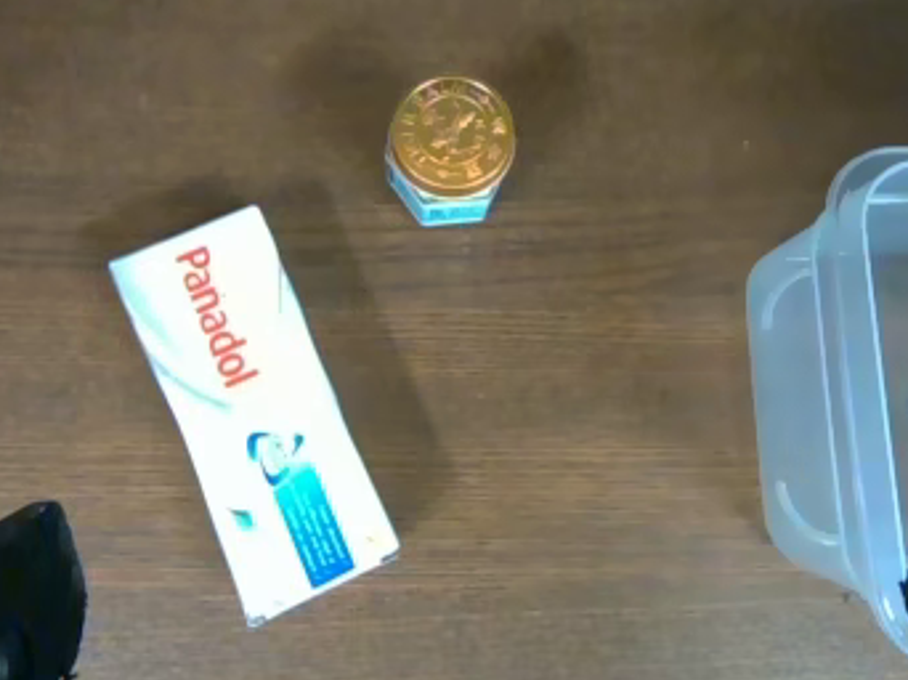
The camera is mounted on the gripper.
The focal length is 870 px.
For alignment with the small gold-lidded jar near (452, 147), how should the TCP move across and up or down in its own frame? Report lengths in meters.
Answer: You'd move 0.017 m to the left and 0.021 m down.
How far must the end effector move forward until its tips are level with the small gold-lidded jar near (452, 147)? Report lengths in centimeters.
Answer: Still 18.6 cm.
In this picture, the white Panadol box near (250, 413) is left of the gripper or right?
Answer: Left, as far as I can tell.
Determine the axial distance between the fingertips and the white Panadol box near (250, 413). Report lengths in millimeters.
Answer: Something like 144 mm.
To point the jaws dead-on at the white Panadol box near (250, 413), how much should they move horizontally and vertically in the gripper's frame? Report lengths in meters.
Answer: The alignment correction needed for the white Panadol box near (250, 413) in the gripper's own frame is 0.078 m to the left and 0.092 m down.
